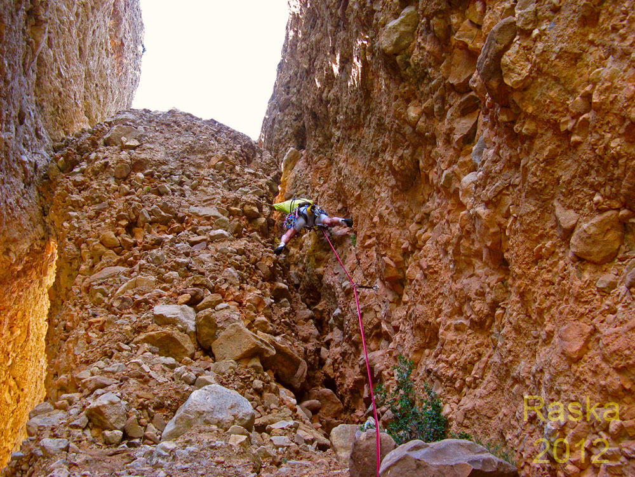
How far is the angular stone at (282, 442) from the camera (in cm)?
436.3
